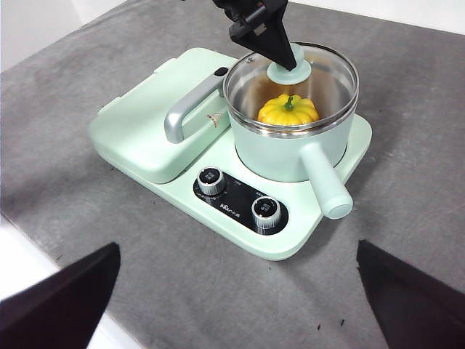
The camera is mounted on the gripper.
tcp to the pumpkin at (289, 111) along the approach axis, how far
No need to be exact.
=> 32 centimetres
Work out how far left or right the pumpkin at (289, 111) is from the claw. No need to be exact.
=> 7 centimetres to the right
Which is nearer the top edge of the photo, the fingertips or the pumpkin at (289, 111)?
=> the pumpkin at (289, 111)
